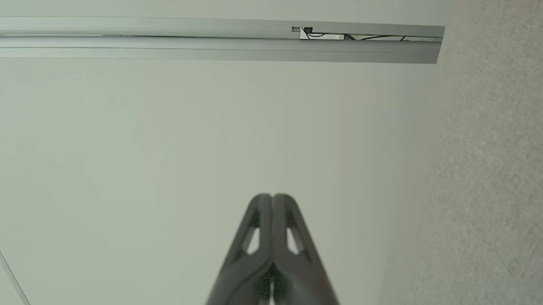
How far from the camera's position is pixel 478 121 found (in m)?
0.272

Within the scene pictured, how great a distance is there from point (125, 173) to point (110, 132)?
0.332 ft

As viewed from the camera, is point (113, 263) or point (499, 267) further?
point (113, 263)

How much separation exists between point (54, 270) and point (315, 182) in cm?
75.8

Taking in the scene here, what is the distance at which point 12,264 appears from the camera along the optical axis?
0.992 meters

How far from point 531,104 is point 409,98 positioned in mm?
506

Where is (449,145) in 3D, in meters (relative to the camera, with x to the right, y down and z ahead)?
(0.152, -0.006, 0.318)

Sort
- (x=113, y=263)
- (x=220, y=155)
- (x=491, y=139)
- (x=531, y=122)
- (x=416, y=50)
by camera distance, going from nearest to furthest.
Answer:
(x=531, y=122) < (x=491, y=139) < (x=416, y=50) < (x=220, y=155) < (x=113, y=263)

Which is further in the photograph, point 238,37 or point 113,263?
point 113,263

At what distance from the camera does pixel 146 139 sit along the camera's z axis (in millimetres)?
774

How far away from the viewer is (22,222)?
2.989ft

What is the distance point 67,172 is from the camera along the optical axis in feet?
2.716

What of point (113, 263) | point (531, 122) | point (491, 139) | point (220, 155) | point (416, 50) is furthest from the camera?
point (113, 263)

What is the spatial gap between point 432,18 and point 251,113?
35.4cm

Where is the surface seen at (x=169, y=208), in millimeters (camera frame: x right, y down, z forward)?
(-239, 130, 865)

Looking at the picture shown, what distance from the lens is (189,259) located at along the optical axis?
0.950m

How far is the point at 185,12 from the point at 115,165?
36.5cm

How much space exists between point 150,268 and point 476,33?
36.49 inches

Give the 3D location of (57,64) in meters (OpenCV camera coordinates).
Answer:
(-0.396, -0.162, 0.704)

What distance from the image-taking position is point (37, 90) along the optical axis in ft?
2.399

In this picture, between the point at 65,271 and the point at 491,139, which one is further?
the point at 65,271

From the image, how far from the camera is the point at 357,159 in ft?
2.542

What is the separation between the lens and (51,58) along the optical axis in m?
0.700
